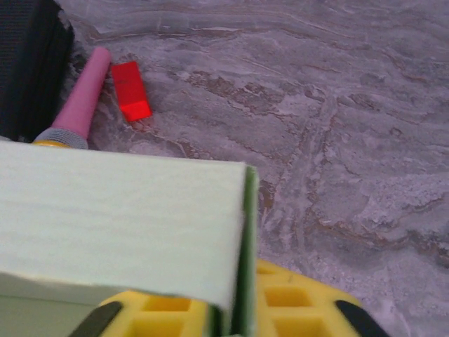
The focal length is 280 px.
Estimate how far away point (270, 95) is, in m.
0.338
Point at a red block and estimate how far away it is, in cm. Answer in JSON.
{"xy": [131, 92], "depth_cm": 29.9}
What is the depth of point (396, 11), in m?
0.402
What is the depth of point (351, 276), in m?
0.260
